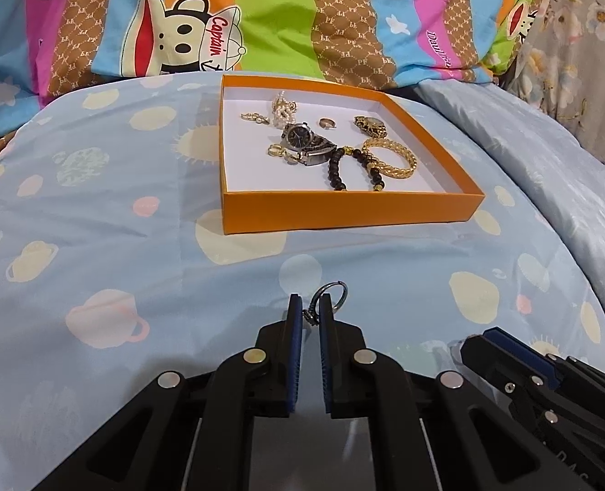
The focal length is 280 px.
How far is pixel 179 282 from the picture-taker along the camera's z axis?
0.137m

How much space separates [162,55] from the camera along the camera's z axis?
1.073 ft

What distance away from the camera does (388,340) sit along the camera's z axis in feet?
0.454

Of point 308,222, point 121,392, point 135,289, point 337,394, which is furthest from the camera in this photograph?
point 308,222

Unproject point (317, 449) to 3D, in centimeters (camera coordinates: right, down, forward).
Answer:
(0.6, 9.0, 9.9)

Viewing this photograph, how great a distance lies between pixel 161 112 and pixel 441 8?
0.739 m

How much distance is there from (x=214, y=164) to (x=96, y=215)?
9.8cm

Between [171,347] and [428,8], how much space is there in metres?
0.815

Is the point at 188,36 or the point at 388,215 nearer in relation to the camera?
the point at 388,215

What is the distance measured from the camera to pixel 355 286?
0.157 metres

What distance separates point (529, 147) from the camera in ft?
1.168

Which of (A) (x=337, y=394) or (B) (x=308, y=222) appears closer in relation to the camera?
(A) (x=337, y=394)

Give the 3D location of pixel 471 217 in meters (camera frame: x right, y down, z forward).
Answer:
(0.157, -0.024, 0.226)

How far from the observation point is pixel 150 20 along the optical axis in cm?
29.0

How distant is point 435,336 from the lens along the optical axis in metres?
0.144

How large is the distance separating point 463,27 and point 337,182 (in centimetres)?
75.9

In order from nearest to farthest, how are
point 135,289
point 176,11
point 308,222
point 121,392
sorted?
1. point 121,392
2. point 135,289
3. point 308,222
4. point 176,11

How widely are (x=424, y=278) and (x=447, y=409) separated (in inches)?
4.89

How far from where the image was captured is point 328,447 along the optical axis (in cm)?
10.0

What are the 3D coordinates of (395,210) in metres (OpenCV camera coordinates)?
(0.063, -0.023, 0.182)

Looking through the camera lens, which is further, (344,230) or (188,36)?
(188,36)

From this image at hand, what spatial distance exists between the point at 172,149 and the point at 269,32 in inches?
13.87

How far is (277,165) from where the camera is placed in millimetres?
215
